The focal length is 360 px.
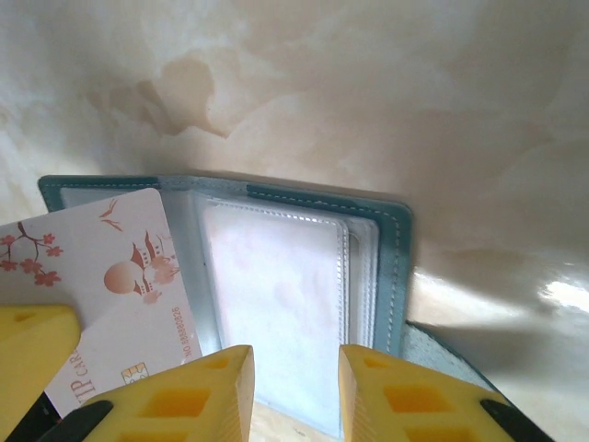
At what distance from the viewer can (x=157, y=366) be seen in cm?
14.1

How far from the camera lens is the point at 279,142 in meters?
0.12

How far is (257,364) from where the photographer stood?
15.3 centimetres

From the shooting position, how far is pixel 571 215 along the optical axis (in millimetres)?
83

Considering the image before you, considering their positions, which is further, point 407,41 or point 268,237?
point 268,237

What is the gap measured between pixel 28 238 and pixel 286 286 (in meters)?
0.08

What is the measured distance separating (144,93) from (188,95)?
0.077ft

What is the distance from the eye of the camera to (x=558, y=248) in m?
0.09

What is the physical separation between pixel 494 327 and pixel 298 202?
0.226ft

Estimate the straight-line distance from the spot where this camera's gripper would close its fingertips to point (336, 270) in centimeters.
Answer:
3.2

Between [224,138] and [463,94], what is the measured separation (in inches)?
3.07

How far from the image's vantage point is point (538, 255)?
90 mm

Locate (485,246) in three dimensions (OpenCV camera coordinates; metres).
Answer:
(0.051, 0.006, 0.096)

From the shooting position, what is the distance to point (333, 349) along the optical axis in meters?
0.13

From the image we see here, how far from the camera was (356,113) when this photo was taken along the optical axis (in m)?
0.10

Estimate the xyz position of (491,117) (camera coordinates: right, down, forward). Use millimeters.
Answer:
(46, -25, 84)

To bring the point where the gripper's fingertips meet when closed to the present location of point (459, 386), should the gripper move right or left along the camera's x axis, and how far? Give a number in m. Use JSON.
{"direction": "right", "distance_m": 0.030}

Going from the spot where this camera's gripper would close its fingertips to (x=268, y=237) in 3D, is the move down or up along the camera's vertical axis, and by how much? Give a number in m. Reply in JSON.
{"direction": "up", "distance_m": 0.031}

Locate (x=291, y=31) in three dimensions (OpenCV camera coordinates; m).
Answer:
(-0.001, -0.054, 0.101)

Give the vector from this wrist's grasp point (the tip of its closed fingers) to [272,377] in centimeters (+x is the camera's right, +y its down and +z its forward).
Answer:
(-1.0, 2.8, 5.8)

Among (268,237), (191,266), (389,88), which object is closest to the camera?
(389,88)

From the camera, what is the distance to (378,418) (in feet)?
0.19

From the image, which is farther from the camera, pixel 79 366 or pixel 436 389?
pixel 79 366

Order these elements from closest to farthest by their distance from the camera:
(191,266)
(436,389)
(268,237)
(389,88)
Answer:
(436,389) < (389,88) < (268,237) < (191,266)

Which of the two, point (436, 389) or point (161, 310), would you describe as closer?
point (436, 389)

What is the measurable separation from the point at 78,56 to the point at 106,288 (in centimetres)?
10.2

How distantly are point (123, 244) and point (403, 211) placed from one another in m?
0.09
